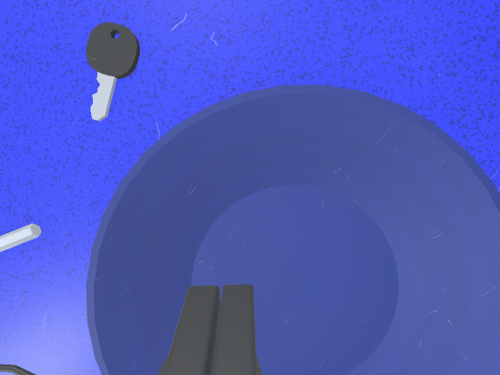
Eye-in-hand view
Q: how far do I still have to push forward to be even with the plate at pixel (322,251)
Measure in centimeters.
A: I'd say 3.1 centimeters.
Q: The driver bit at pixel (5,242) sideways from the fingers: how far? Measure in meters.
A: For the driver bit at pixel (5,242): 0.101 meters to the left.
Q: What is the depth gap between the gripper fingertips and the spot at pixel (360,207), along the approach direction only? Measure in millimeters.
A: Approx. 36 millimeters.
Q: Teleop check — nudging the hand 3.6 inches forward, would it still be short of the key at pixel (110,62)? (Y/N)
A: N.
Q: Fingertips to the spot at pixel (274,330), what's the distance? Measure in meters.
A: I'd put it at 0.043 meters.
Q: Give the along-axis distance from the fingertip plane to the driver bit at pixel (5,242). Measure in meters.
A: Close to 0.037 meters.
